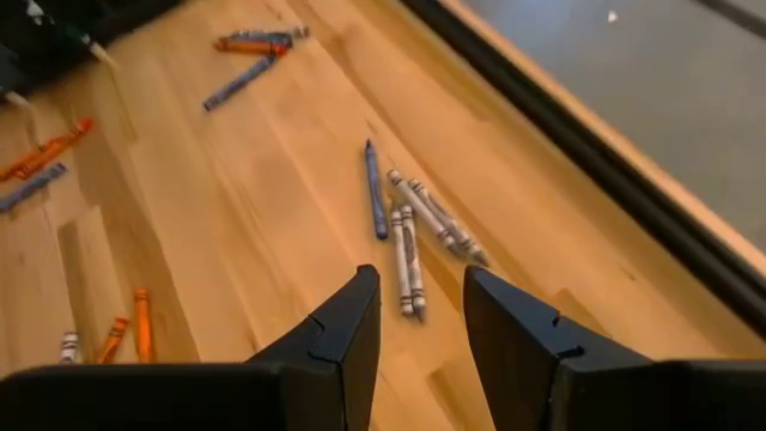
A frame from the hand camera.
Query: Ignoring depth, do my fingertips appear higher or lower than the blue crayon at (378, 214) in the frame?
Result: lower
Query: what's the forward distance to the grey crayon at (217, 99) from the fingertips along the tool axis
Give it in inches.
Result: approx. 12.4 inches
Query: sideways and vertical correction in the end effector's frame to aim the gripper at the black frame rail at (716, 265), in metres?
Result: 0.194 metres to the right, 0.058 metres down
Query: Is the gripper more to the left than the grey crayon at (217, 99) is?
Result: no
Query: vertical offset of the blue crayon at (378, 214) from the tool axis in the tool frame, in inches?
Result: 2.0 inches down
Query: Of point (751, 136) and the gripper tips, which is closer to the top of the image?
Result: point (751, 136)
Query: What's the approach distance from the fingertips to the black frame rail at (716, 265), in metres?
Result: approx. 0.120 metres
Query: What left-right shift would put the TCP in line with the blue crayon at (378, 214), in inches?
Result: 0.8 inches to the left
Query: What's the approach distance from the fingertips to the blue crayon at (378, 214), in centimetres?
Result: approx. 19.2 centimetres
